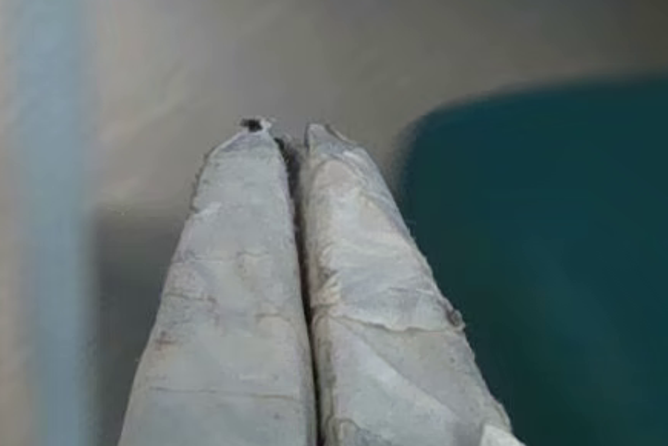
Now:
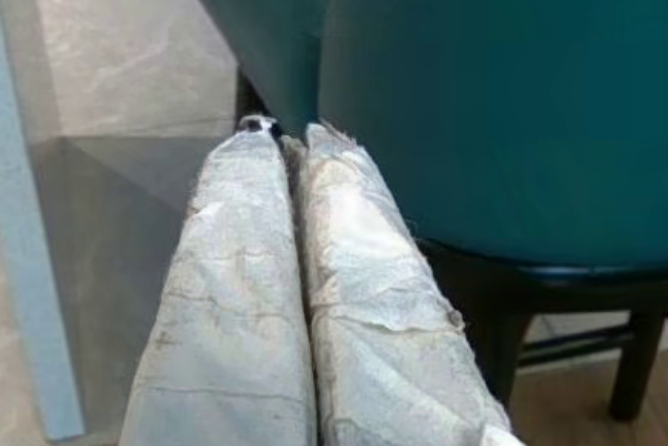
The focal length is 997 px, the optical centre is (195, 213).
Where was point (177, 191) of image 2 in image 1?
hidden
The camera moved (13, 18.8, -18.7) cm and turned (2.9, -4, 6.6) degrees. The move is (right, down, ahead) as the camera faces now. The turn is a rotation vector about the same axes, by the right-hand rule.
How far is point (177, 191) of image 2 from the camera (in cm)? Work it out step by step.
In image 1: hidden, so can't triangulate
Depth ~ 137.2 cm
